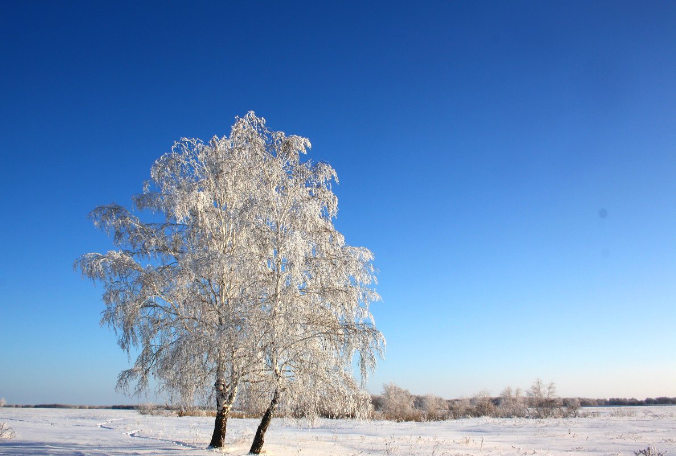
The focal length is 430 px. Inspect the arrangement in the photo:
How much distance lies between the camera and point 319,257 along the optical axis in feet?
48.6

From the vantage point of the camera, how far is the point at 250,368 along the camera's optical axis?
13797 millimetres

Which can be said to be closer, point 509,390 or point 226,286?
point 226,286

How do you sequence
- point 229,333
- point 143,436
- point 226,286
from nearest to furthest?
point 229,333, point 226,286, point 143,436

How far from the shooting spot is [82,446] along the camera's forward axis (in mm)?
14883

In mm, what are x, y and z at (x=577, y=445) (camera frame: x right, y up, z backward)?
(10029, -9100, -18078)

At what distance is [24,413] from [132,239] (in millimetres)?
39559

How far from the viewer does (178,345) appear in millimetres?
13094

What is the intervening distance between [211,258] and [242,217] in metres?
1.73

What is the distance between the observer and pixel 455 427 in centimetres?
2981

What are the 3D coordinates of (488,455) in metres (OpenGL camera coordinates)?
(5.51, -8.33, -15.84)

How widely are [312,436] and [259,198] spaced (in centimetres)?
1361

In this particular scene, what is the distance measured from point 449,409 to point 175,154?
56.8 metres

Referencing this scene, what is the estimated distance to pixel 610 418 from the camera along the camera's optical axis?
103ft

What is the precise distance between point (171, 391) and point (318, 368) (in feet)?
15.6

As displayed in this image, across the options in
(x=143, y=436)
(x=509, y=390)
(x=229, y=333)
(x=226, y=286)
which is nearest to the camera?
(x=229, y=333)

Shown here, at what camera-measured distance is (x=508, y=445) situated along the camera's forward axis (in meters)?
19.1

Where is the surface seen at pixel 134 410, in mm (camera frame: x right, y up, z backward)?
(-26167, -23462, -55469)

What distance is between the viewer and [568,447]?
17516mm

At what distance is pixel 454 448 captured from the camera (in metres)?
17.5

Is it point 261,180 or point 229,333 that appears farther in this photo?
point 261,180

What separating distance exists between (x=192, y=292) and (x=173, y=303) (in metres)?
1.24

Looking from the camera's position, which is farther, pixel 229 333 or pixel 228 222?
pixel 228 222
